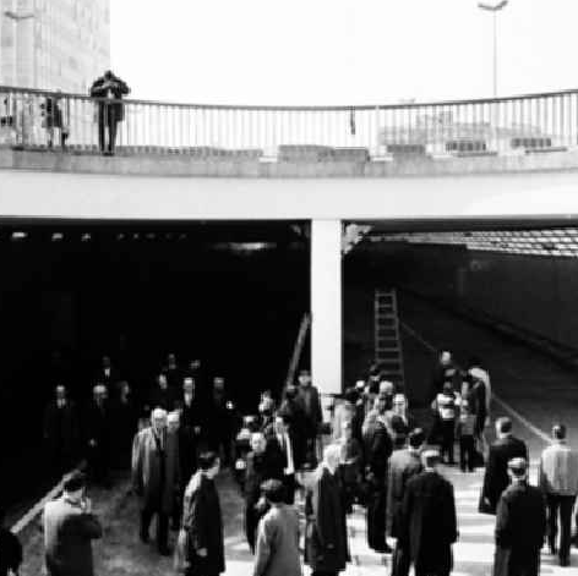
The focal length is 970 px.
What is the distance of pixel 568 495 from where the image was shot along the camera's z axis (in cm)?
957

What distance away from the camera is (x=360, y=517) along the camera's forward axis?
38.2ft

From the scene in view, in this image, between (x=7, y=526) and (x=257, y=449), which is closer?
(x=257, y=449)

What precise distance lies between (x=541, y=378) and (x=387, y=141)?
9988mm

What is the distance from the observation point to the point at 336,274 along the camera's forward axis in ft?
54.1

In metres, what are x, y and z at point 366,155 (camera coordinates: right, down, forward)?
(1.33, -2.26, 16.64)

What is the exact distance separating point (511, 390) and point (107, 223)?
1029 cm

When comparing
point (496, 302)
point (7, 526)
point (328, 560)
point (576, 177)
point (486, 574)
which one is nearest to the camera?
point (328, 560)

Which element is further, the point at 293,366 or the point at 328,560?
the point at 293,366

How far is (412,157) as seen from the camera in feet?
53.6

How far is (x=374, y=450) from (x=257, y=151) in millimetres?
7744

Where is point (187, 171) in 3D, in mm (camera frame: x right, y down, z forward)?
(-1662, -1913, 15887)

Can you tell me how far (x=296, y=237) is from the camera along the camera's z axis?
23.9m

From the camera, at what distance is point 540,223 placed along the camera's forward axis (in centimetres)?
1858

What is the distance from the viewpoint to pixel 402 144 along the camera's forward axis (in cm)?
1684

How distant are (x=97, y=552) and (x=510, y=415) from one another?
34.7 ft

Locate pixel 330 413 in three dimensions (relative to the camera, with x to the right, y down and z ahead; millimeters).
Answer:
(683, 2109, 16231)

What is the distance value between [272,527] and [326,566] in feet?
3.40

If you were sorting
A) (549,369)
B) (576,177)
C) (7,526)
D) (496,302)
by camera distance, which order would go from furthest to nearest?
1. (496,302)
2. (549,369)
3. (576,177)
4. (7,526)

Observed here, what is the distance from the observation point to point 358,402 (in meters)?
13.0

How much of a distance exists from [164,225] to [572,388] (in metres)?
10.4

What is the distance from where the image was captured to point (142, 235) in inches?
970

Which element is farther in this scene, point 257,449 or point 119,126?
point 119,126
